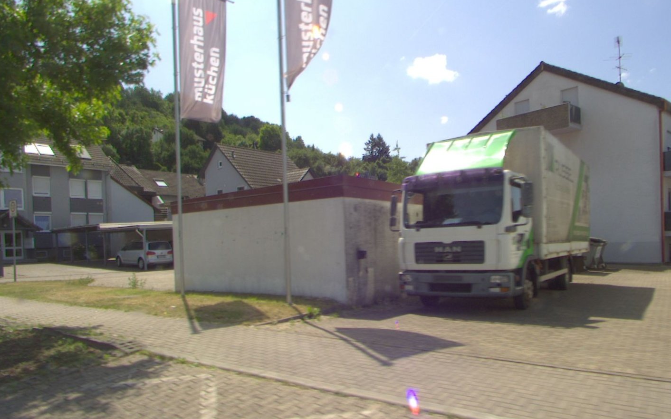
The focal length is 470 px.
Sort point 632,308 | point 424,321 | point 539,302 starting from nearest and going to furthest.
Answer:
1. point 424,321
2. point 632,308
3. point 539,302

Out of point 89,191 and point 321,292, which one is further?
point 89,191

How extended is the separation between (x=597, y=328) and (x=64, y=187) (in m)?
41.2

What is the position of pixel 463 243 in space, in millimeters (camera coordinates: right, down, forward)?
(2270, 578, 8098)

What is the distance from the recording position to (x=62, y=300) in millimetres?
10811

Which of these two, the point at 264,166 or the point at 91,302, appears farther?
the point at 264,166

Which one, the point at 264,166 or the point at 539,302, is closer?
the point at 539,302

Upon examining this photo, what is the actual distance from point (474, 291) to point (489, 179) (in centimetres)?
189

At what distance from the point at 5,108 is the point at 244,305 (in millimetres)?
4544

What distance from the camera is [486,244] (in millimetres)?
7889

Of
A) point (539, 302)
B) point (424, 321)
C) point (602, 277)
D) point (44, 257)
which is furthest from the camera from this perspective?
point (44, 257)

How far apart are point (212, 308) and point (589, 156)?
72.1 ft

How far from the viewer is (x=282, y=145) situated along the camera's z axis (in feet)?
29.2

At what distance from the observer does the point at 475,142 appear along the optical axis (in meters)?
9.35

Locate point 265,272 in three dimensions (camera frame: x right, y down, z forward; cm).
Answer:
(-153, 136, 1054)

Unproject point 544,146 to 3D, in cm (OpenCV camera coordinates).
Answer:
(418, -121, 911)

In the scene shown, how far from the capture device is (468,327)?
22.6ft

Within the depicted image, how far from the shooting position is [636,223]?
21665 mm

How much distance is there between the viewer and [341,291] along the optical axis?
9268 millimetres

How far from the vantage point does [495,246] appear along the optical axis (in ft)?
25.7

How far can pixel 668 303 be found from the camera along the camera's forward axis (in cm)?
911

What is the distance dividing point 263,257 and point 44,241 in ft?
111

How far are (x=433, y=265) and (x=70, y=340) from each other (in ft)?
18.8
